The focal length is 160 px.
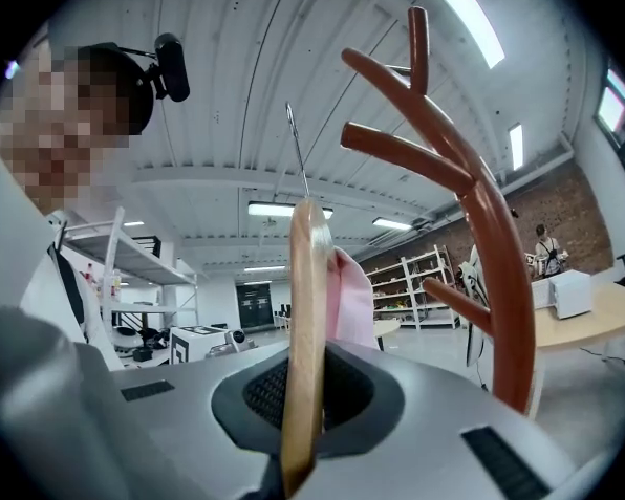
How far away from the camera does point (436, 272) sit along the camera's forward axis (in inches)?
136.00

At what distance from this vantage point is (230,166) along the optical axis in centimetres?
162.9

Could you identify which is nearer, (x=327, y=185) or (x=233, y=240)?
(x=327, y=185)

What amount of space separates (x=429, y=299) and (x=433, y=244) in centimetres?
152.4

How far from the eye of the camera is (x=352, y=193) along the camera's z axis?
2358 mm

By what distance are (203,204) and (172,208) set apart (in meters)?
0.534

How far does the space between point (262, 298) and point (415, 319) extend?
15.580 ft

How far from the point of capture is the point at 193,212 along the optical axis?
224.5 cm

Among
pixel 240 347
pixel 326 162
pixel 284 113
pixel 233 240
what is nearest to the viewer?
pixel 240 347

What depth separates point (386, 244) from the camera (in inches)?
193.14

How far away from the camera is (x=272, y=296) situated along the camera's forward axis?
5.216 meters

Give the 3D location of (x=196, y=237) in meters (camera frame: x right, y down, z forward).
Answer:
(-2.516, -0.295, 3.039)

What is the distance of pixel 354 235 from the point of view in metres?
4.491

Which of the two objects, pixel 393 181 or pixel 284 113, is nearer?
pixel 284 113

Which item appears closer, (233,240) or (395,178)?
(395,178)

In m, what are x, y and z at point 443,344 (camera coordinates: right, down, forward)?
(2.570, 1.824, 2.318)

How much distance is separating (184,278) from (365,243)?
457.9 cm

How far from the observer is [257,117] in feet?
3.843

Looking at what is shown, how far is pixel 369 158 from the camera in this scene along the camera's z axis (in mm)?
1865

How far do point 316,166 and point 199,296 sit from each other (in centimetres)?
498.1

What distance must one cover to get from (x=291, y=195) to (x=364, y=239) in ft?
10.665

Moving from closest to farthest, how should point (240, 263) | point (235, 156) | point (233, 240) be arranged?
1. point (235, 156)
2. point (233, 240)
3. point (240, 263)

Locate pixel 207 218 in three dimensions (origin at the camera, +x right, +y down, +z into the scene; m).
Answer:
(-1.857, -0.570, 2.513)
